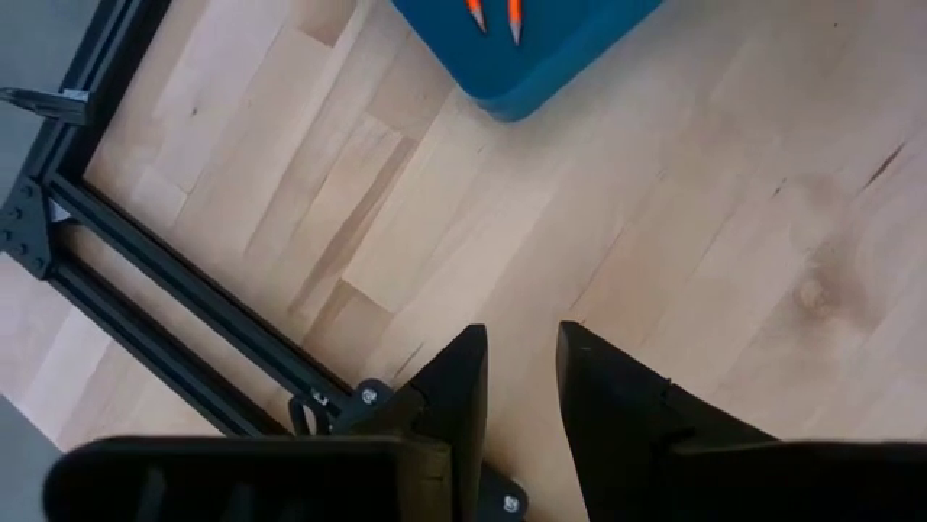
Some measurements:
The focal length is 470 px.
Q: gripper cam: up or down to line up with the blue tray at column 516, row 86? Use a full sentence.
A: In image space, the end effector points at the blue tray after moving up.
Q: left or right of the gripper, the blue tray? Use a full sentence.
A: To line up with the blue tray, the gripper must shift right.
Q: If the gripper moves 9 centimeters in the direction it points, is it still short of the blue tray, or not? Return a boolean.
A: True
